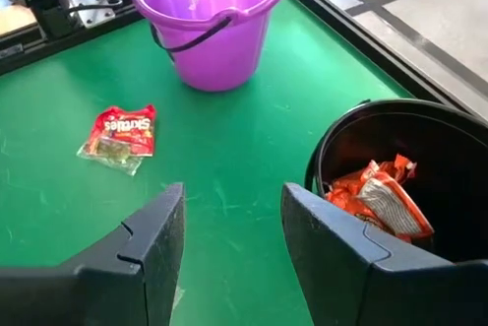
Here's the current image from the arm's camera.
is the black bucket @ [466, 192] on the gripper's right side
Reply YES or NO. YES.
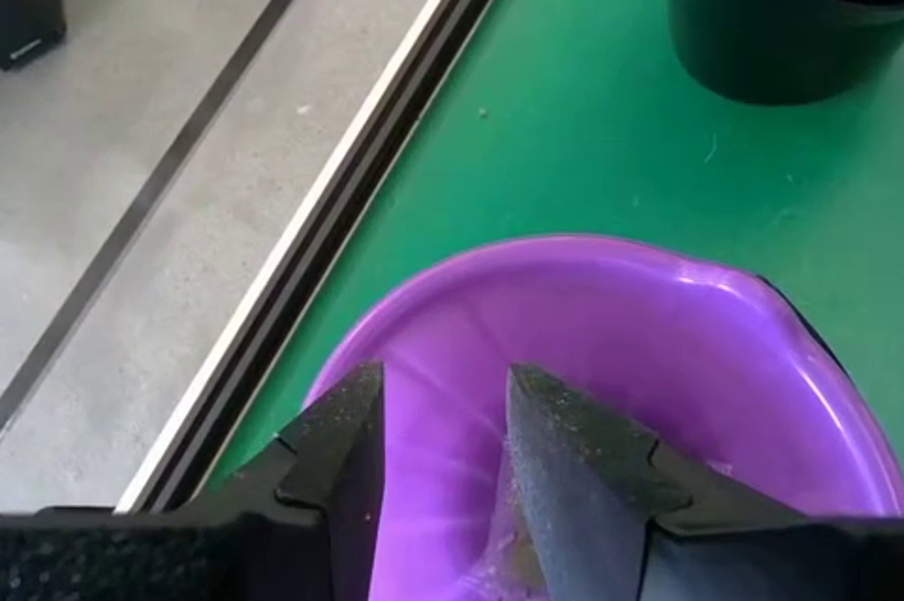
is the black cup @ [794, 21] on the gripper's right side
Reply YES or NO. YES.
